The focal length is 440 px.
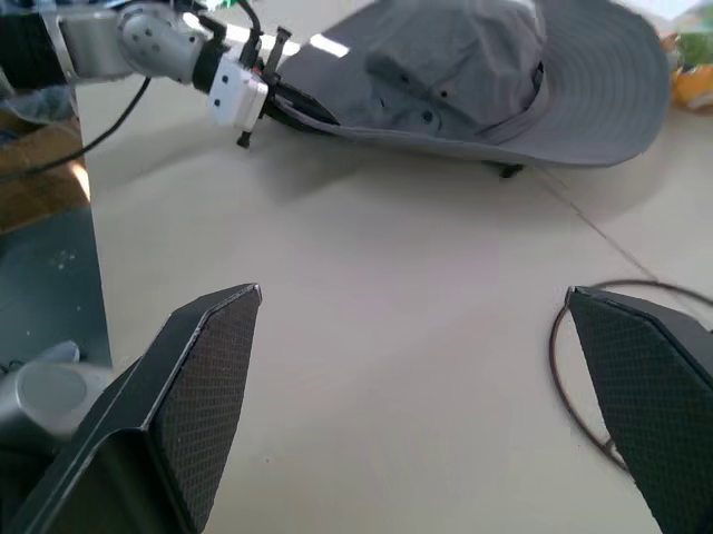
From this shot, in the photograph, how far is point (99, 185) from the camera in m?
0.430

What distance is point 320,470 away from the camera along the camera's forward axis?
25.3cm

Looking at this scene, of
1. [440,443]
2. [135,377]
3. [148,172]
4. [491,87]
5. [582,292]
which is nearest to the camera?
[135,377]

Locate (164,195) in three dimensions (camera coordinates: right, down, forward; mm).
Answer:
(-174, -67, 410)

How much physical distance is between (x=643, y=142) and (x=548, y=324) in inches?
6.40

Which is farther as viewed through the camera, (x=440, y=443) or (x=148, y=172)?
(x=148, y=172)

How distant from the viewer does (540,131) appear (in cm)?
38.2

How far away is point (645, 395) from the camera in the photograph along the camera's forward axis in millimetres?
74

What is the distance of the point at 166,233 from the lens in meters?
0.383

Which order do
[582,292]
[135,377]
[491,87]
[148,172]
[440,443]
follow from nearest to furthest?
[135,377], [582,292], [440,443], [491,87], [148,172]

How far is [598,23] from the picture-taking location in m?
0.383

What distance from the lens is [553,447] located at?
25.3cm

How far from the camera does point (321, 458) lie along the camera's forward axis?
257 mm

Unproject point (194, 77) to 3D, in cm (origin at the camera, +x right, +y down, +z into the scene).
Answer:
(-13.3, -16.1, 37.0)

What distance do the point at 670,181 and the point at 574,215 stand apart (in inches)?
3.96

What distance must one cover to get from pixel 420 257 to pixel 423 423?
0.127 metres

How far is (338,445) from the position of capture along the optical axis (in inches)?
10.29

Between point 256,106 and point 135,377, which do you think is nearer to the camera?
point 135,377

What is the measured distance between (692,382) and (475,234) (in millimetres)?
295

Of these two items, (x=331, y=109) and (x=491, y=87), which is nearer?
(x=491, y=87)

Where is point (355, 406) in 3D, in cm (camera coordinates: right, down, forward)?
(0.3, 8.8, 27.5)

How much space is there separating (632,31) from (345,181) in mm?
273

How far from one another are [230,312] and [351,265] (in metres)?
0.262
